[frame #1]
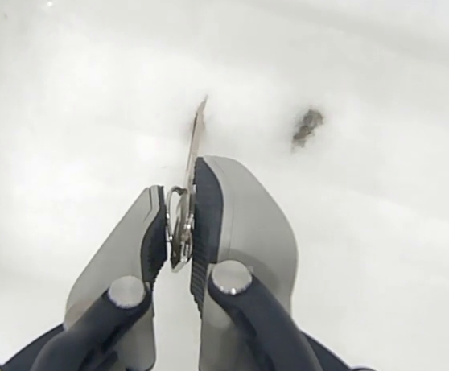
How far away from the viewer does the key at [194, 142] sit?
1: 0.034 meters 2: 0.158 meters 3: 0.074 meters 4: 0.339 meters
2: 0.158 meters
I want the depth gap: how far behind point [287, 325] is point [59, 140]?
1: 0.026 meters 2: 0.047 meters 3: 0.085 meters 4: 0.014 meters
3: 0.085 meters
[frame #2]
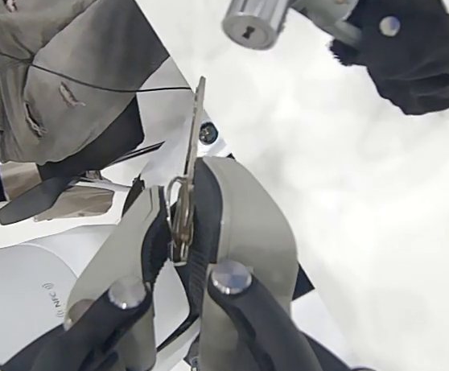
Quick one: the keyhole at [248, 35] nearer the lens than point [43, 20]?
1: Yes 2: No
1: Yes
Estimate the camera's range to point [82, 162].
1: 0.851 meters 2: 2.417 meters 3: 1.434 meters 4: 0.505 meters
1: 0.851 meters
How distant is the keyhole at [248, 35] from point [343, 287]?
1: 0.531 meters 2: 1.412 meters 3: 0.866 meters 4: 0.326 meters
4: 0.326 meters
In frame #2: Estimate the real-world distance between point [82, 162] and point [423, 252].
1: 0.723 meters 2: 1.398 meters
1: 0.723 meters
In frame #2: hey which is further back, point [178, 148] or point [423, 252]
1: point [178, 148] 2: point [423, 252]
1: point [178, 148]
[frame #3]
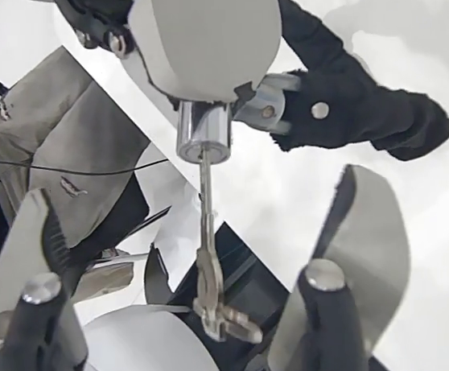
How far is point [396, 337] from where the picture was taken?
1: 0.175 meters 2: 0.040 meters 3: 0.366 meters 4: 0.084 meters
3: 0.366 meters
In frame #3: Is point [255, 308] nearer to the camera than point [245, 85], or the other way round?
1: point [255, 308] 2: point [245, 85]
2: point [245, 85]
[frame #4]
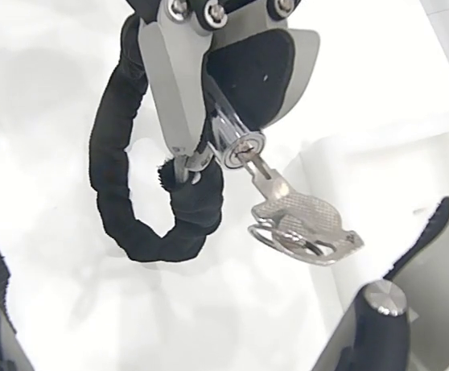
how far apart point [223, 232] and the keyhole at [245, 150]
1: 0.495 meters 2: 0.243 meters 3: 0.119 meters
2: 0.243 meters
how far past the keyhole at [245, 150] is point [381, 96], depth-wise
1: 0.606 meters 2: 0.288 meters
2: 0.288 meters
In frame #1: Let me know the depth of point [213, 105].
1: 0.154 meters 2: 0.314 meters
1: 0.154 meters
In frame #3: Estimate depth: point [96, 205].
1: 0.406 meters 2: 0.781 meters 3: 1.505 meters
2: 0.781 meters
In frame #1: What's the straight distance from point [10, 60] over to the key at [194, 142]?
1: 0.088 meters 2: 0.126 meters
1: 0.088 meters
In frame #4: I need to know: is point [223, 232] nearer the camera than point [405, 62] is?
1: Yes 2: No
1: Yes
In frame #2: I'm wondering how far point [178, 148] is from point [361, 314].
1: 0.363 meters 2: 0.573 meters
2: 0.573 meters
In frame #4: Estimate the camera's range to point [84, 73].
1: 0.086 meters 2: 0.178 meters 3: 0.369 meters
3: 0.369 meters
